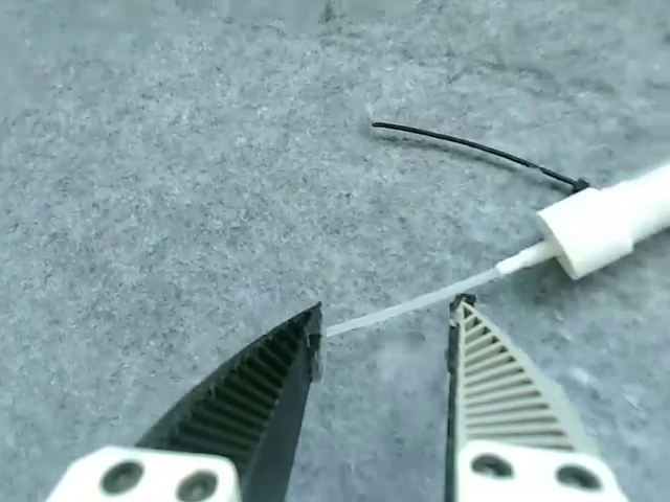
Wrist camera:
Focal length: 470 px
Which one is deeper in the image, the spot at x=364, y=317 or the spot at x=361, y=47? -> the spot at x=361, y=47
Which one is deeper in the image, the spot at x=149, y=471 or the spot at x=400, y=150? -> the spot at x=400, y=150
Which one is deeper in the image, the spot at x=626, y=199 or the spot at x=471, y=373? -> the spot at x=626, y=199
